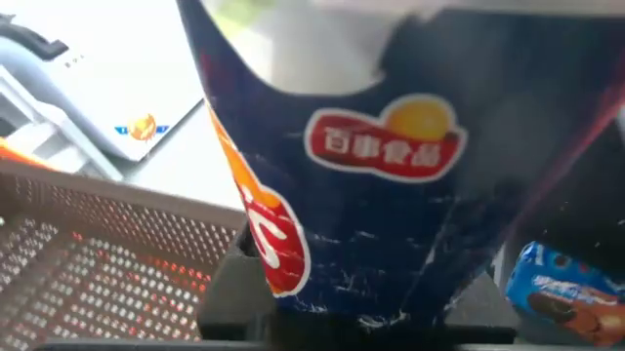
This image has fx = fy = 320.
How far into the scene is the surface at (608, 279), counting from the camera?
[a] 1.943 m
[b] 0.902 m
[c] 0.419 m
c
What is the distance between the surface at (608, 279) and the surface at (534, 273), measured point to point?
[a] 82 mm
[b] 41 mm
a
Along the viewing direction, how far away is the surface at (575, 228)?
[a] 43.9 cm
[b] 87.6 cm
a
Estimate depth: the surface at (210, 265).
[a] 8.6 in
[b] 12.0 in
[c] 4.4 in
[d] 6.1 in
b
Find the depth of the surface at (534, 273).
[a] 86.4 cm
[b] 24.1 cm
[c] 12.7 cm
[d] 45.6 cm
d
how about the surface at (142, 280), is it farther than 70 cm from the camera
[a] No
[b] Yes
a
